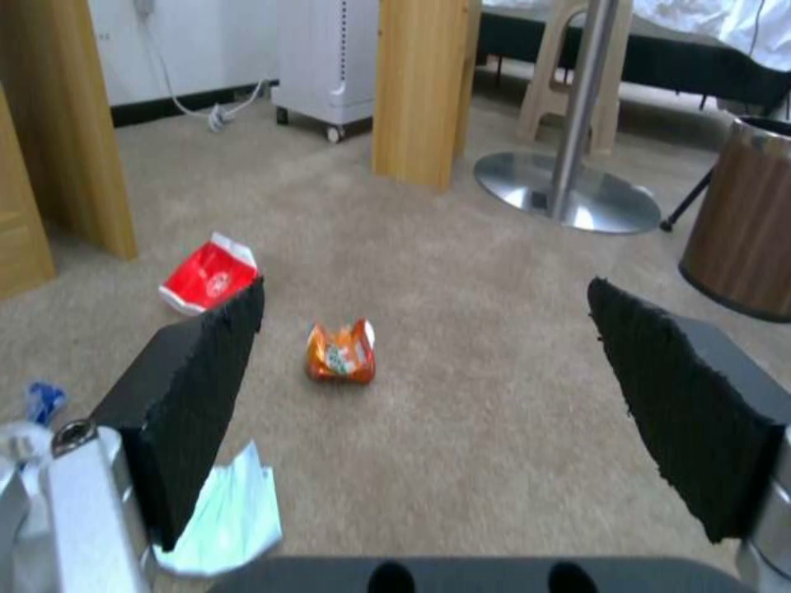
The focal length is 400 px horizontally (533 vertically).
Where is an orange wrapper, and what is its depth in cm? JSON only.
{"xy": [341, 352], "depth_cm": 56.1}
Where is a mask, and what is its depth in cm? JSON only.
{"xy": [222, 511], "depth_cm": 38.9}
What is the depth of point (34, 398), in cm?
42.8
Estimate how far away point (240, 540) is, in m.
0.372
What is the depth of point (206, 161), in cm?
111.5
